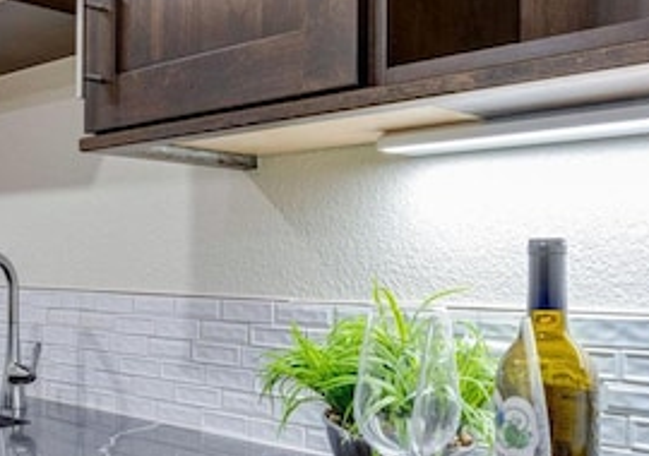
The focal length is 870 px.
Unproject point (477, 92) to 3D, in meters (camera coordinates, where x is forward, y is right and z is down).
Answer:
(0.91, 0.15, -0.14)

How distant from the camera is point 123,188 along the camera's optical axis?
67.6 inches

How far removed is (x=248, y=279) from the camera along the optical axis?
4.89ft

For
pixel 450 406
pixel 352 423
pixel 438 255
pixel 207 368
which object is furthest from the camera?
pixel 207 368

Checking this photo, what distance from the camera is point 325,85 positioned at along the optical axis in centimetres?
100

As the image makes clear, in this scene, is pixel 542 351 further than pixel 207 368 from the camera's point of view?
No

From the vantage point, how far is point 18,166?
197cm

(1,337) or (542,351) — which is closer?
(542,351)

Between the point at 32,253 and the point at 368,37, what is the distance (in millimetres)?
1189

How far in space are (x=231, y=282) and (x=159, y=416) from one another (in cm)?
30

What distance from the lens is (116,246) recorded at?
172 centimetres

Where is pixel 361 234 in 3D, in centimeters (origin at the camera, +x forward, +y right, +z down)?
(135, 5, 1)

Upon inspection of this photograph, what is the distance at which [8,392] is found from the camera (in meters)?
1.65

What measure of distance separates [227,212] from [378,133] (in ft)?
1.36

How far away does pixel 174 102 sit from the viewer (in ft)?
3.78

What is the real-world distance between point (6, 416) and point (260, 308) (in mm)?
611

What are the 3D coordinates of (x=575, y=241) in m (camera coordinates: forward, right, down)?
(1.14, 0.31, 0.02)

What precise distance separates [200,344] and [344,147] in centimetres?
45

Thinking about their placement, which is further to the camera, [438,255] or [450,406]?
[438,255]

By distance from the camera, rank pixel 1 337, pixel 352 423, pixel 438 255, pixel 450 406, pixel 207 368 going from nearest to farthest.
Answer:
1. pixel 450 406
2. pixel 352 423
3. pixel 438 255
4. pixel 207 368
5. pixel 1 337

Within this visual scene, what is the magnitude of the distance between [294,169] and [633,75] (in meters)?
0.68

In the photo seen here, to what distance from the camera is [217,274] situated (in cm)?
153

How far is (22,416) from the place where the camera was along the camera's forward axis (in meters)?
1.64
